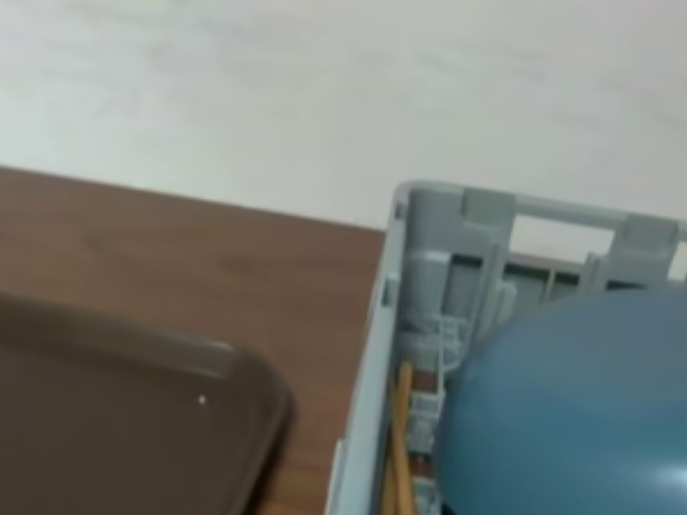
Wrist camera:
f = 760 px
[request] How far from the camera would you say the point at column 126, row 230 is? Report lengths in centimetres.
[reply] approximately 56 centimetres
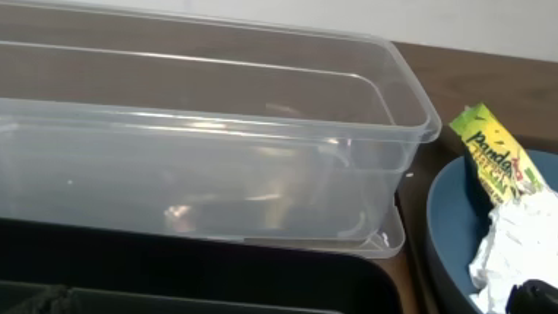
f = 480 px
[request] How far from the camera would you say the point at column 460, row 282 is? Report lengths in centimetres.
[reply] approximately 30 centimetres
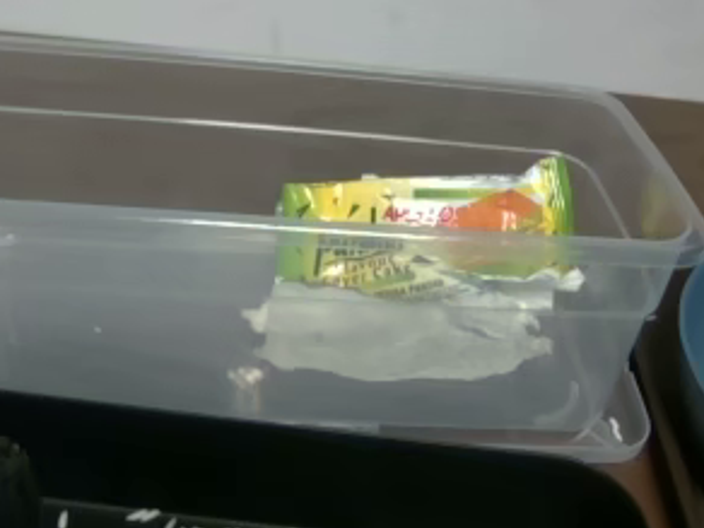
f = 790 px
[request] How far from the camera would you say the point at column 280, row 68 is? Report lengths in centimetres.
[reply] approximately 35 centimetres
